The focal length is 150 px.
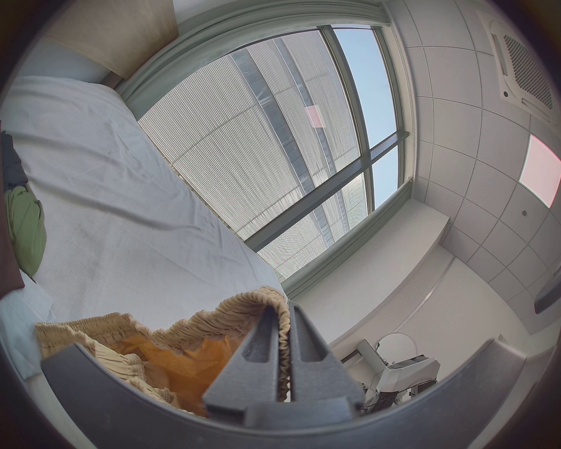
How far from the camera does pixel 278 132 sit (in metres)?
1.083

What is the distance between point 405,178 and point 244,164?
2582 millimetres

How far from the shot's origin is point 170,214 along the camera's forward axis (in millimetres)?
499

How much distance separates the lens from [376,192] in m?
1.954

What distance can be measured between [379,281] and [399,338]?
104.3 centimetres

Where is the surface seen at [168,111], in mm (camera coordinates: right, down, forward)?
(-708, -719, 672)

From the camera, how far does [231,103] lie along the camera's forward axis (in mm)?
838

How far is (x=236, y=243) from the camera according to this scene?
3.514 feet

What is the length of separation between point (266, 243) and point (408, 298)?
245.6cm

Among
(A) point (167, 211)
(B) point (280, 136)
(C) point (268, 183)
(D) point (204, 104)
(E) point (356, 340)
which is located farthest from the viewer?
(E) point (356, 340)

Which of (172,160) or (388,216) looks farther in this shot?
(388,216)

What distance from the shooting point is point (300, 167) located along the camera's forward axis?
1331mm

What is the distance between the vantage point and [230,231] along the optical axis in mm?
1130

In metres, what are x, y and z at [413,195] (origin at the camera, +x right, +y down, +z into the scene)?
(2.311, -0.502, 2.070)

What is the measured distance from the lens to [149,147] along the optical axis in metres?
0.595

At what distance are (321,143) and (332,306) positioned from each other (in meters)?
1.884

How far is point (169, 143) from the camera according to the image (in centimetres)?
77.9

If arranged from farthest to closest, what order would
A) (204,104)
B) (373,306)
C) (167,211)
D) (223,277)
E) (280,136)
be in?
(373,306), (280,136), (204,104), (223,277), (167,211)

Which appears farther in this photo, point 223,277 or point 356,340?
point 356,340

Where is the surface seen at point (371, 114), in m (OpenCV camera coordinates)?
(1.042, -1.260, 1.325)

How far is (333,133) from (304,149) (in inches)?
14.61

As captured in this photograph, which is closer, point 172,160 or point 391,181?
point 172,160

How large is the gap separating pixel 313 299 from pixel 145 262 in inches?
78.71
